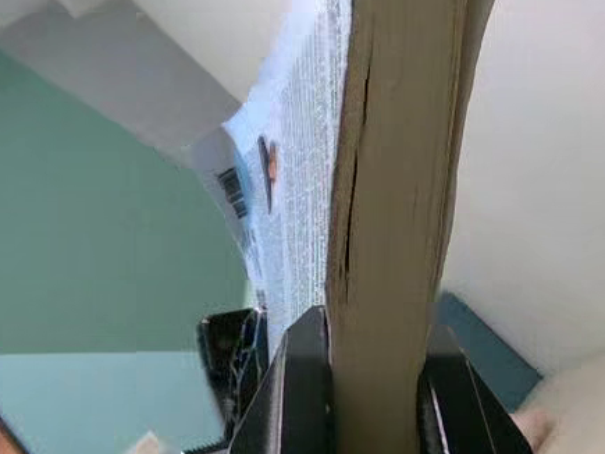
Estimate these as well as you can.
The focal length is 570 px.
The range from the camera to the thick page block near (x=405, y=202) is 71 mm.
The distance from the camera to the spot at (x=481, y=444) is 66 mm.
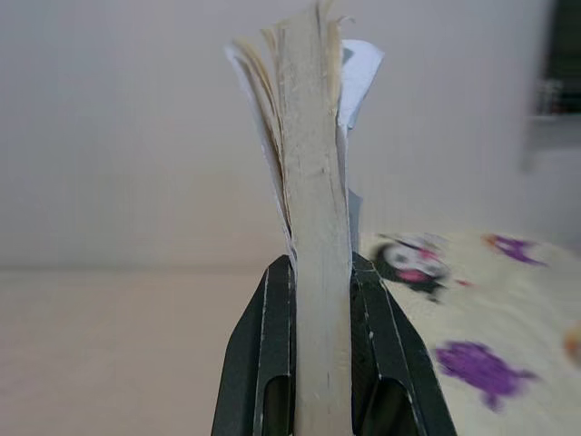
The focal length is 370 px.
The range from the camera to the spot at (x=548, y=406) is 460 mm.
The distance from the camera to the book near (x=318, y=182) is 97 mm.
